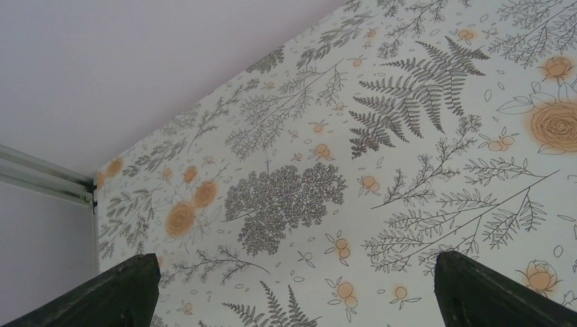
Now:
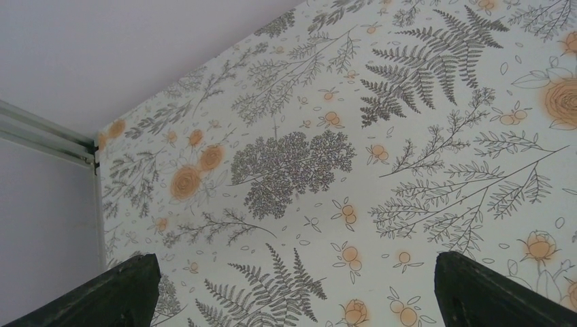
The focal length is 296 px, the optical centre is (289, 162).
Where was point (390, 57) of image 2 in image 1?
[377, 88]
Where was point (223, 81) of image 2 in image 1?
[216, 117]
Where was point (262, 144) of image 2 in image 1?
[254, 179]
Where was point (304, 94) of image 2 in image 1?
[295, 127]
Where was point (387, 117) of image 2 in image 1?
[376, 147]
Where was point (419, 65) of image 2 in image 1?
[405, 94]
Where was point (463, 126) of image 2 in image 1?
[452, 154]
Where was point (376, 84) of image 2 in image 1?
[364, 115]
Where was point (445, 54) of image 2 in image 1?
[429, 83]
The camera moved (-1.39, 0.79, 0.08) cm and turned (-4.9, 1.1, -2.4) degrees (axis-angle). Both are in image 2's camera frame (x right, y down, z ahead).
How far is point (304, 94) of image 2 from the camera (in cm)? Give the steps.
In image 1: (295, 127)
Lens distortion: small
Without the rotation = (295, 127) rotated by (4.9, -1.1, 2.4) degrees = (291, 101)
Shift in x = 291 − 304 = -13 px
Pixels from centre = 291 − 289 = 2 px
Depth = (focal length × move right − pixels from centre × move ahead) / shift = (296 × (-1.39) − 2 × 0.08) / (-13) = (-411.44 − 0.16) / (-13) = -411.6 / (-13) = 31.7 cm
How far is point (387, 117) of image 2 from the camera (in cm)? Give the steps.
In image 1: (376, 147)
Lens distortion: small
Without the rotation = (376, 147) rotated by (4.9, -1.1, 2.4) degrees = (372, 125)
Shift in x = 372 − 387 = -15 px
Pixels from centre = 372 − 289 = 83 px
Depth = (focal length × move right − pixels from centre × move ahead) / shift = (296 × (-1.39) − 83 × 0.08) / (-15) = (-411.44 − 6.64) / (-15) = -418.08 / (-15) = 27.9 cm
